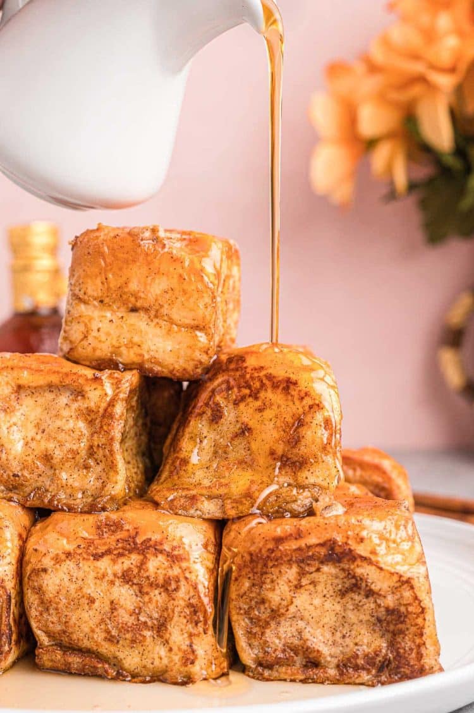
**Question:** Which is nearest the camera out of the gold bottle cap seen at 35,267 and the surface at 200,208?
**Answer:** the gold bottle cap seen at 35,267

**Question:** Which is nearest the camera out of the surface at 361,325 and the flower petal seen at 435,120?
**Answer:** the flower petal seen at 435,120

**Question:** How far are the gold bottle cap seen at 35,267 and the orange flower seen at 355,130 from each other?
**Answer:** 17.7 cm

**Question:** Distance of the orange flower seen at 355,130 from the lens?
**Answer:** 68.8 cm

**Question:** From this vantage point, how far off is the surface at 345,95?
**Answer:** 67.9 cm

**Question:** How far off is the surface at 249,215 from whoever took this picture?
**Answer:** 73.2 cm

